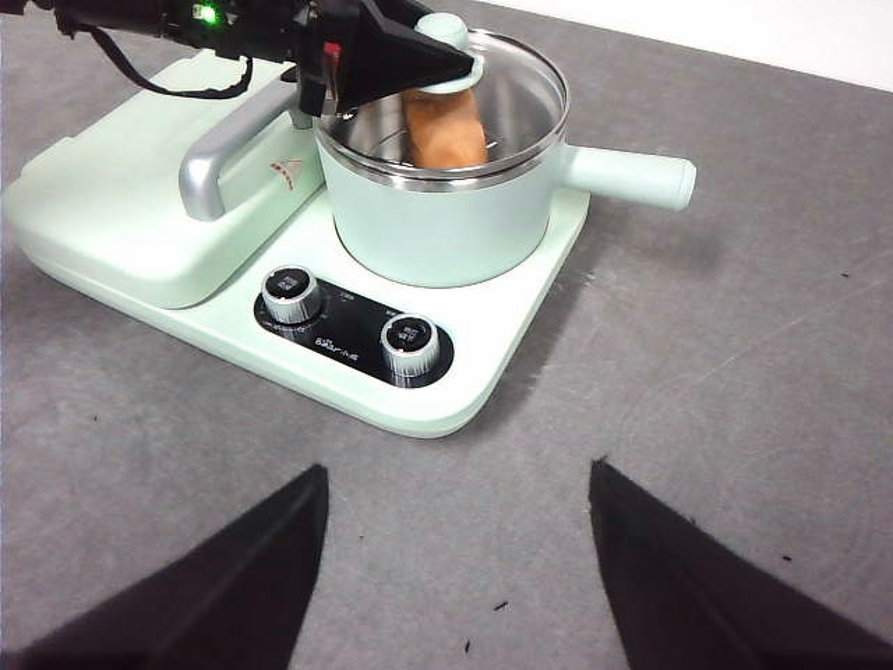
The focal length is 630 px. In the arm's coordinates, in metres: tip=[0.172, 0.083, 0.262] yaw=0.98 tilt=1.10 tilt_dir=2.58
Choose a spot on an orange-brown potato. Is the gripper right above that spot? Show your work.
Orange-brown potato: at (447, 129)
Spot straight below the gripper: below the picture
Error right in the picture ≈ -0.013 m
Error up in the picture ≈ 0.286 m
Picture right, in the arm's axes = (cos(yaw), sin(yaw)) = (cos(0.98), sin(0.98)) = (0.557, 0.830)
Picture up, in the arm's axes = (-sin(yaw), cos(yaw)) = (-0.830, 0.557)
Move = error right · picture right + error up · picture up = -0.013 · (0.557, 0.830) + 0.286 · (-0.830, 0.557) = (-0.245, 0.149) m
Goal = tip + move = (0.172, 0.083) + (-0.245, 0.149) = (-0.073, 0.232) m
Length of the move = √((-0.245)² + 0.149²) = 0.287 m
Lined up (within 0.02 m)? 0.287 ≥ 0.02, so no
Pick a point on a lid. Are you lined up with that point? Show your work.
Lid: at (519, 83)
Spot straight below the gripper: below the picture
Error right in the picture ≈ 0.034 m
Error up in the picture ≈ 0.338 m
Picture right, in the arm's axes = (cos(yaw), sin(yaw)) = (cos(0.98), sin(0.98)) = (0.557, 0.830)
Picture up, in the arm's axes = (-sin(yaw), cos(yaw)) = (-0.830, 0.557)
Move = error right · picture right + error up · picture up = 0.034 · (0.557, 0.830) + 0.338 · (-0.830, 0.557) = (-0.262, 0.216) m
Goal = tip + move = (0.172, 0.083) + (-0.262, 0.216) = (-0.090, 0.299) m
Length of the move = √((-0.262)² + 0.216²) = 0.340 m
Lined up (within 0.02 m)? 0.340 ≥ 0.02, so no
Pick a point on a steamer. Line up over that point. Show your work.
Steamer: at (447, 225)
Spot straight below the gripper: below the picture
Error right in the picture ≈ -0.014 m
Error up in the picture ≈ 0.230 m
Picture right, in the arm's axes = (cos(yaw), sin(yaw)) = (cos(0.98), sin(0.98)) = (0.557, 0.830)
Picture up, in the arm's axes = (-sin(yaw), cos(yaw)) = (-0.830, 0.557)
Move = error right · picture right + error up · picture up = -0.014 · (0.557, 0.830) + 0.230 · (-0.830, 0.557) = (-0.199, 0.116) m
Goal = tip + move = (0.172, 0.083) + (-0.199, 0.116) = (-0.027, 0.199) m
Length of the move = √((-0.199)² + 0.116²) = 0.230 m
Lined up before the move (within 0.02 m)? 0.230 ≥ 0.02, so no
